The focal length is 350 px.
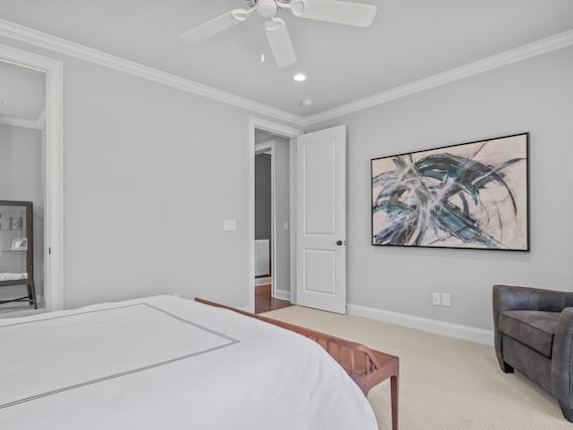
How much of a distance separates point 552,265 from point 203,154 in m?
3.30

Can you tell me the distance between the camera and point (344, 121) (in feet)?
14.3

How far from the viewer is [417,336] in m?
3.36

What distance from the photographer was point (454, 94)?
11.1ft

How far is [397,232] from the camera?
3.77m

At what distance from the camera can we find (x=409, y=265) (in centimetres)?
371

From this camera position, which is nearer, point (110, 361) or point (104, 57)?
point (110, 361)

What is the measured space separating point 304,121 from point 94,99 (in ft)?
8.59

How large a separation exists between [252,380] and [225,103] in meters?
3.31

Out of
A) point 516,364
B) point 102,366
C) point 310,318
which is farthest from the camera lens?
point 310,318

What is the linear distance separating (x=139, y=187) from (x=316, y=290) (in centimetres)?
244

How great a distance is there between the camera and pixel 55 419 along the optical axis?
910 millimetres

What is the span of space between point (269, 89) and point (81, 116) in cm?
181

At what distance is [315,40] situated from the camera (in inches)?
109

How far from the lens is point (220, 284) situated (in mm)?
3812

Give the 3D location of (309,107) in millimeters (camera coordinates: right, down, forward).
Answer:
(287, -1326, 4337)

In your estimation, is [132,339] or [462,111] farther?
[462,111]

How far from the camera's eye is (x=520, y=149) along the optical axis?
294 centimetres

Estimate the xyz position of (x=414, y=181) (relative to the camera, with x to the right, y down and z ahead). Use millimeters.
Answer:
(1322, -343, 3629)

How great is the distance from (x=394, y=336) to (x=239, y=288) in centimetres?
171

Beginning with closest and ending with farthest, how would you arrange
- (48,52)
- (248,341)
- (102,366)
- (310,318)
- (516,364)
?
(102,366) < (248,341) < (516,364) < (48,52) < (310,318)

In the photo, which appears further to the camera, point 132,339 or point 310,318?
point 310,318

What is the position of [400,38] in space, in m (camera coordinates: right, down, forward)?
(0.89, -1.37, 2.73)
